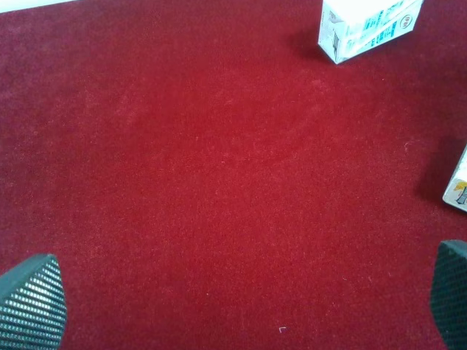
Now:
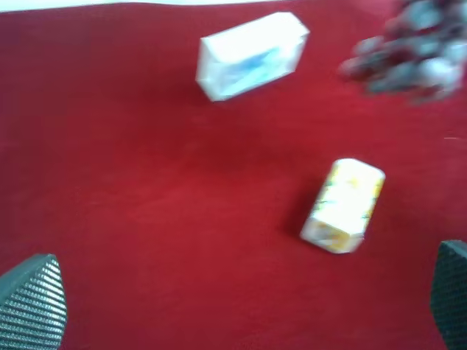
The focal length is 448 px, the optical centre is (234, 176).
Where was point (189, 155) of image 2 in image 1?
[312, 121]
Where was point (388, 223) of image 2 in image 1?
out of view
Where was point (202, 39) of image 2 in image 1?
[319, 5]
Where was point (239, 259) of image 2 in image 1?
[371, 222]
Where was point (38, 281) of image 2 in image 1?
on the gripper
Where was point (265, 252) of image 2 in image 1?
[400, 215]
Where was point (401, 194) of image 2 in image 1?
out of view
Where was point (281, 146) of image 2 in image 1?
[411, 106]
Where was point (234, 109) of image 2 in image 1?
[357, 71]
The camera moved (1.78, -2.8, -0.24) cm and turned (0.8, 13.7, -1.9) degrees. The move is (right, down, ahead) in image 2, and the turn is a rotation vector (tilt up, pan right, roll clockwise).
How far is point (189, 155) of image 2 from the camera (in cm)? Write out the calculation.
Match in image 1: (312, 121)
Lens distortion: small
Corrected for the turn = (312, 121) rotated by (-0.8, -13.7, 1.9) degrees = (206, 129)
Parallax in y = 129 − 155 = -26 px
Pixels from centre = 129 − 176 = -47 px
Depth = (focal length × move down − pixels from centre × move ahead) ÷ parallax = (448 × (-2.8) − (-47) × (-0.24)) ÷ (-26) = (-1254.4 − 11.28) ÷ (-26) = -1265.68 ÷ (-26) = 48.7 cm
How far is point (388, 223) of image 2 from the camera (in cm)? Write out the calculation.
Match in image 1: out of view, so can't triangulate
Depth ≈ 47.0 cm
